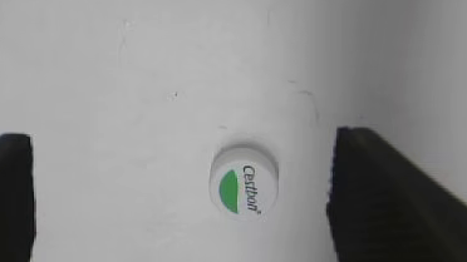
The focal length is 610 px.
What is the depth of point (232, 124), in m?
0.284
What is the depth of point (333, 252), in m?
0.295
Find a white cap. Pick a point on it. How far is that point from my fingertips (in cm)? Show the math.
Where the fingertips would meet: pixel (183, 177), depth ≈ 12.1 cm
White cap: pixel (244, 178), depth ≈ 28.0 cm
Ahead = object depth − fingertip depth = 28.0 − 12.1 = 15.9 cm
Right of the fingertips ≈ 2.6 cm
Down from the fingertips ≈ 3.4 cm
Total distance = √(ahead² + right² + down²) = √(15.9² + 2.6² + 3.4²) = 16.5 cm
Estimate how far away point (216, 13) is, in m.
0.272
